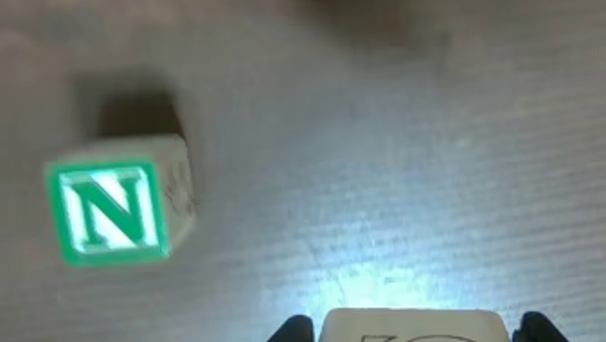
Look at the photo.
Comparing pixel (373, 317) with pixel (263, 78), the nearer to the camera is pixel (373, 317).
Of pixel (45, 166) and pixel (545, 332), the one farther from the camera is pixel (45, 166).
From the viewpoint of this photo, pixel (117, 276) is 21.3 centimetres away.
